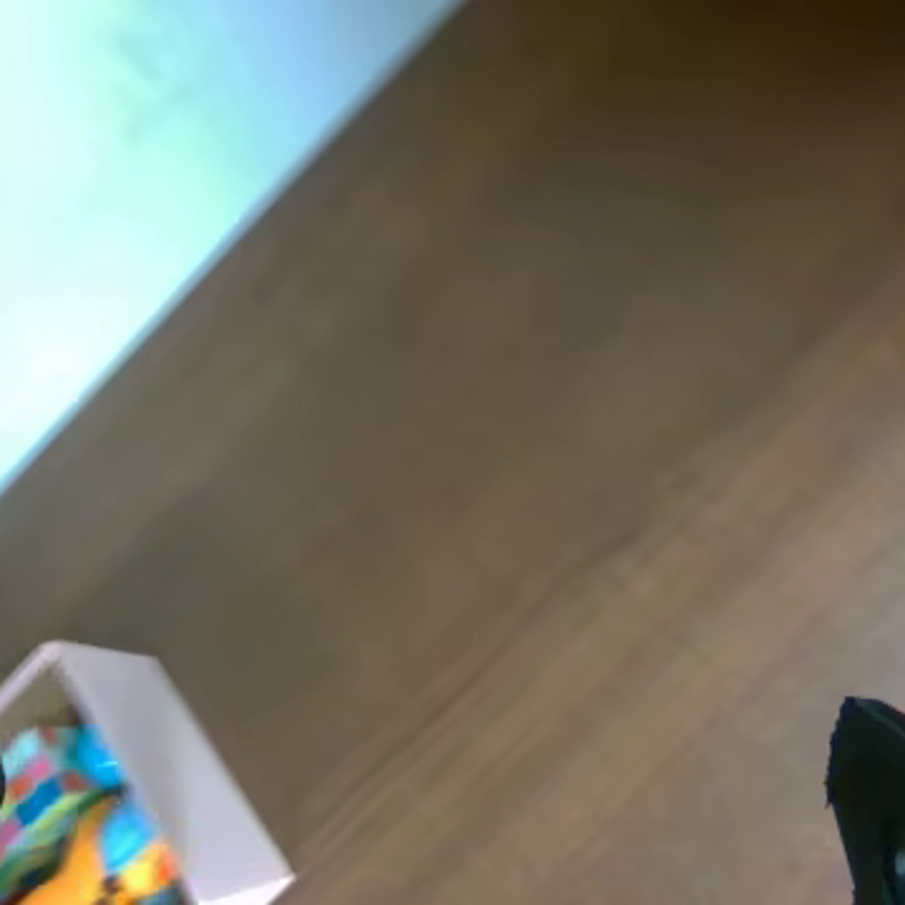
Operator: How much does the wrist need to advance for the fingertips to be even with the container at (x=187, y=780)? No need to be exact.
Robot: about 29 cm
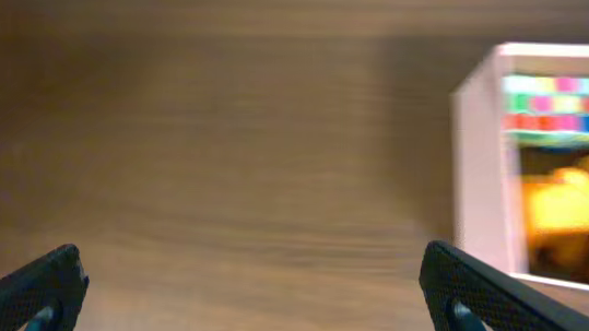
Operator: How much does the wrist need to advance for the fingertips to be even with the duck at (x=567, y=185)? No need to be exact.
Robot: about 17 cm
